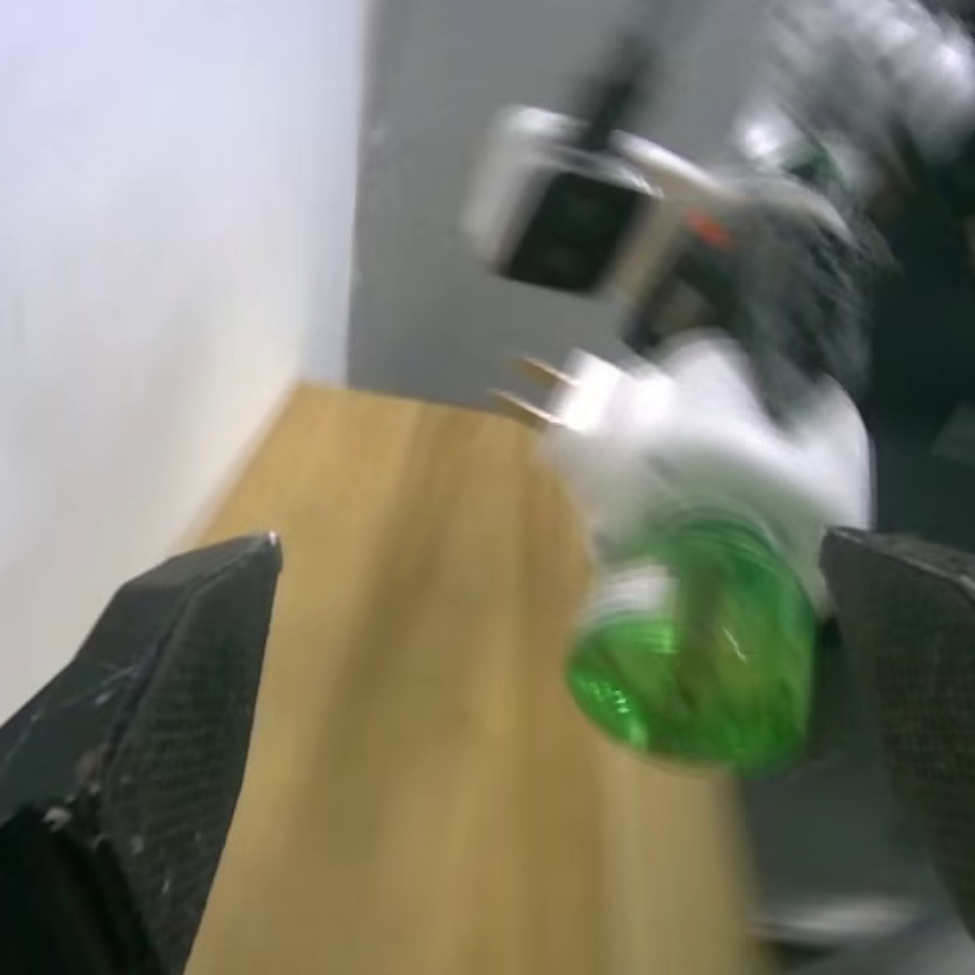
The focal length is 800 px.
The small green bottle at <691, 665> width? 4.0 cm.
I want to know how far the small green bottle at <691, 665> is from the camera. 13.7 cm.
